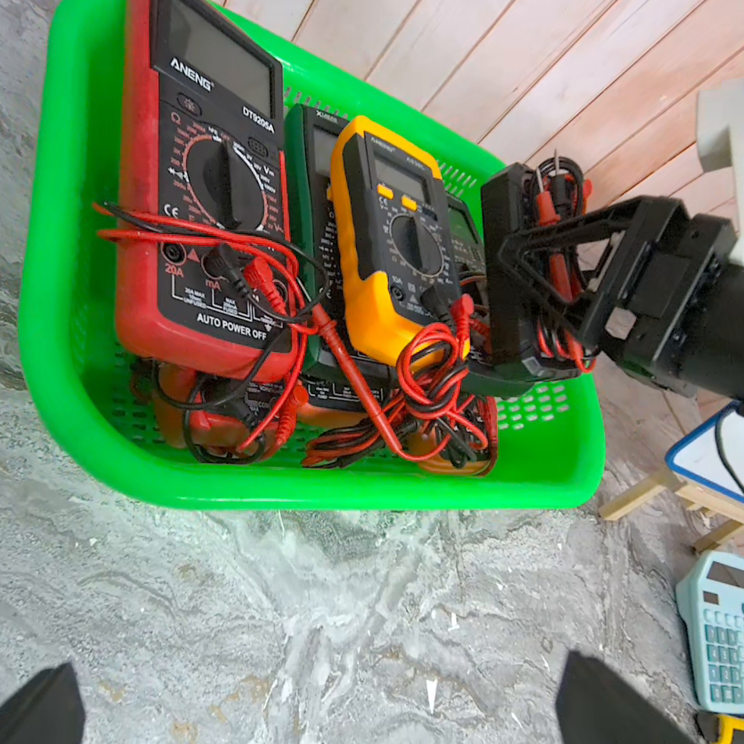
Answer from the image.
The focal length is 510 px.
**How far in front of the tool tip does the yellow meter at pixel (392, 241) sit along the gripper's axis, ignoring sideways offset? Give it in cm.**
20.0 cm.

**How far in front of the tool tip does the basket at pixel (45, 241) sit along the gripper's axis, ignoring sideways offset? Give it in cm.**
13.6 cm.

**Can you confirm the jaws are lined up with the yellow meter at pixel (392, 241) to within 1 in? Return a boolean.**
False

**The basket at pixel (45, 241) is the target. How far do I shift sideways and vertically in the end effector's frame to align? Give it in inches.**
Left by 4.1 in, then up by 1.9 in.

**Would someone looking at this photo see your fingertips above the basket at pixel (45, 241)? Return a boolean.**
False.

